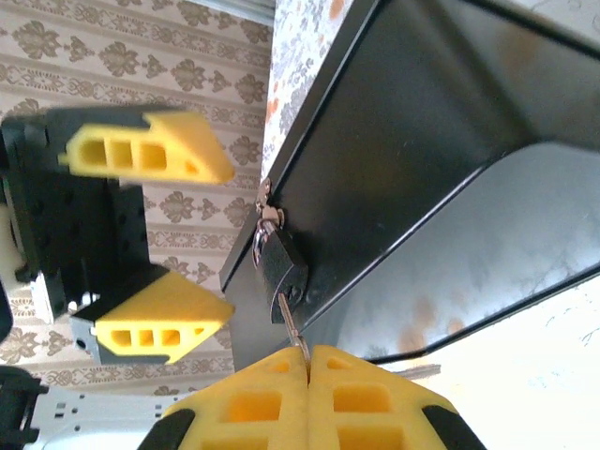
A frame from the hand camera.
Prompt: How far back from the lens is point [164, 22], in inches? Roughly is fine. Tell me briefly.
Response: Maybe 30in.

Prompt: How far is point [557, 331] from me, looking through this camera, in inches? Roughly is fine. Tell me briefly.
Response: Depth: 9in.

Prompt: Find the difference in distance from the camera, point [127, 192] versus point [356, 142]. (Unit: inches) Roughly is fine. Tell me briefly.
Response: Just about 3in.

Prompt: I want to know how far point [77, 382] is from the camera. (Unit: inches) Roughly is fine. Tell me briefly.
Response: The depth is 28in.

